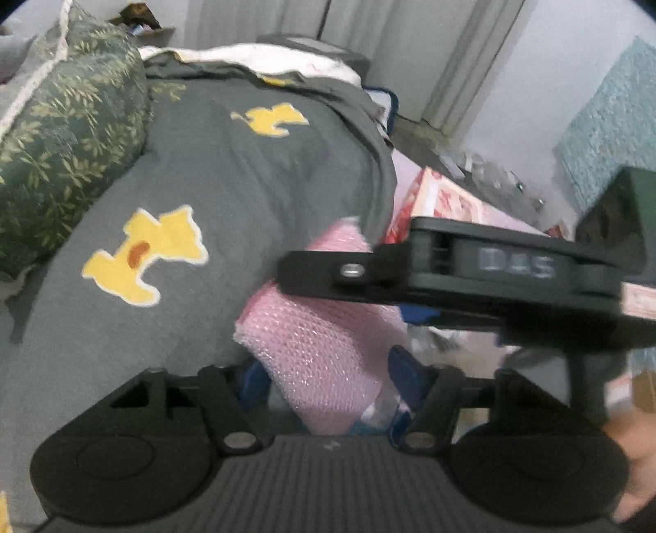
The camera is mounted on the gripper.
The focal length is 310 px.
<question>distance from camera to point [543, 279]?
A. 0.069 m
B. 0.022 m
C. 0.039 m</question>
<answer>A.</answer>
<question>the camera and point [76, 331] less than 0.06 m apart?
A. Yes
B. No</question>
<answer>B.</answer>
<question>What's the z-distance of point [180, 391] from the camera?
A. 0.081 m
B. 0.134 m</question>
<answer>A.</answer>
<question>From the camera's point of view, is point [505, 458] more than 0.12 m away?
A. Yes
B. No</question>
<answer>B.</answer>
<question>Between point [347, 23] and point [160, 281], which is at greater depth?
A. point [160, 281]
B. point [347, 23]</question>
<answer>B.</answer>
<question>In three-dimensional space, how far apart are point [543, 279] and point [505, 458]?
A. 0.048 m
B. 0.094 m
C. 0.067 m
D. 0.034 m</question>
<answer>A.</answer>
<question>Measure how far point [160, 281] and point [456, 63] are from each other.
A. 1.144 m
B. 2.169 m</question>
<answer>B.</answer>
<question>does point [456, 63] exceed 4 m in distance from the camera
A. Yes
B. No</question>
<answer>B.</answer>
